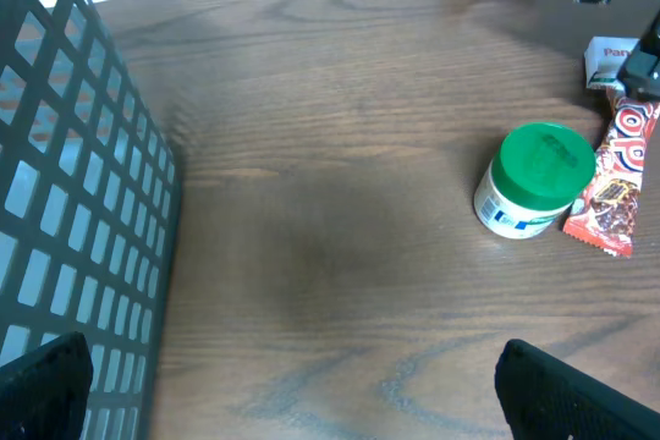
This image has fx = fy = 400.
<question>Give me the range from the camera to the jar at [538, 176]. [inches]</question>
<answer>11.3</answer>
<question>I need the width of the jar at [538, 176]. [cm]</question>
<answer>6.3</answer>
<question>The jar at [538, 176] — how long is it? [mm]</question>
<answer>100</answer>
